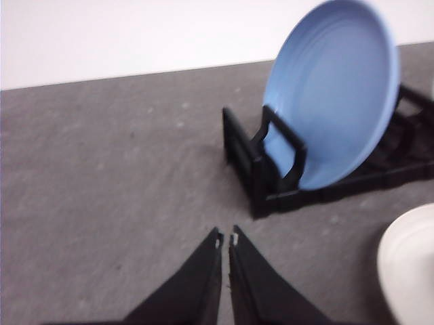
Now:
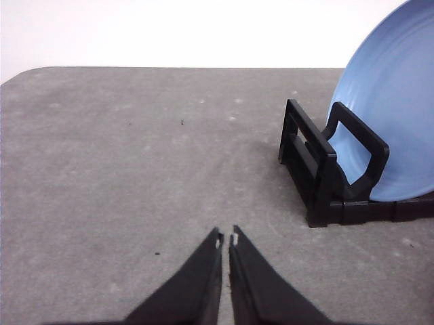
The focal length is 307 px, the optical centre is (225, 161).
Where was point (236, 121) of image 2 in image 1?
[184, 127]
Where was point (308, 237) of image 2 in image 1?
[252, 230]
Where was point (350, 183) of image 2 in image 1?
[282, 177]
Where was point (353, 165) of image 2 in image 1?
[284, 160]
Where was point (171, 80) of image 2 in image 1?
[118, 91]
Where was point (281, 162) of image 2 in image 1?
[227, 162]
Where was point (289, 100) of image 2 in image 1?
[224, 109]
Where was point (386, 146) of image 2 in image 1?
[305, 143]
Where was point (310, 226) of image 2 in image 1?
[253, 219]
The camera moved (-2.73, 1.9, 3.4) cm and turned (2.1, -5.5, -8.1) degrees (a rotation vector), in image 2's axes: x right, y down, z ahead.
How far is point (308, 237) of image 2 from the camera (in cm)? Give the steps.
In image 1: (252, 230)
Lens distortion: small
With the camera's turn undone = (252, 230) rotated by (-2.1, 5.5, 8.1) degrees = (271, 248)
Disparity in x = 271 − 308 = -37 px
Pixels from centre = 271 − 225 = 46 px
Depth = (focal length × move right − pixels from centre × move ahead) / disparity = (307 × (-2.73) − 46 × 3.4) / (-37) = (-838.11 − 156.4) / (-37) = -994.51 / (-37) = 26.9 cm
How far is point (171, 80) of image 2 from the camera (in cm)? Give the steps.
In image 1: (118, 91)
Lens distortion: small
With the camera's turn undone = (118, 91) rotated by (-2.1, 5.5, 8.1) degrees = (160, 93)
Disparity in y = 93 − 80 = 13 px
Pixels from centre = 93 − 161 = -68 px
Depth = (focal length × move down − pixels from centre × move ahead) / disparity = (307 × 1.9 − (-68) × 3.4) / 13 = (583.3 − (-231.2)) / 13 = 814.5 / 13 = 62.7 cm
